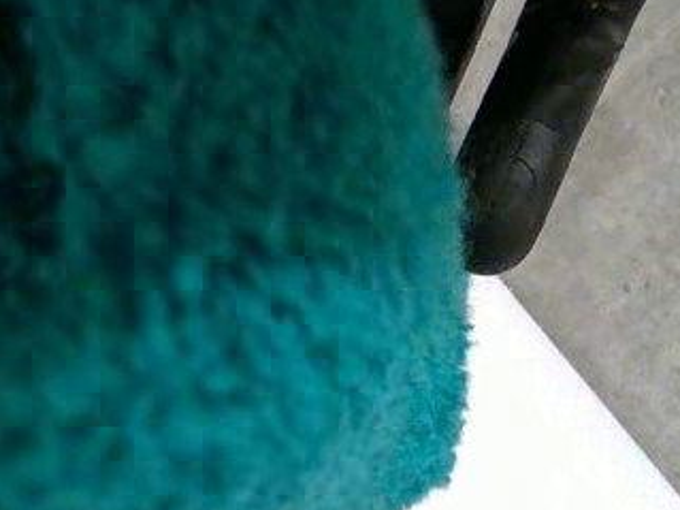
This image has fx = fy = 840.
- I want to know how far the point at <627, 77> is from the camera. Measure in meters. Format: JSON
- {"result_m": 0.56}
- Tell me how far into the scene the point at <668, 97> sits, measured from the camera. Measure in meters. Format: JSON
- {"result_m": 0.55}
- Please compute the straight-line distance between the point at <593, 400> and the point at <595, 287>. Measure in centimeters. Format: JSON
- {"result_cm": 7}
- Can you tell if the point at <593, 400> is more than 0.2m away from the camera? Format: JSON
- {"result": true}
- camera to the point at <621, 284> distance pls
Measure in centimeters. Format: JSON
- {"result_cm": 55}
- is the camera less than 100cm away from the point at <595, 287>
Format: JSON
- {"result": true}
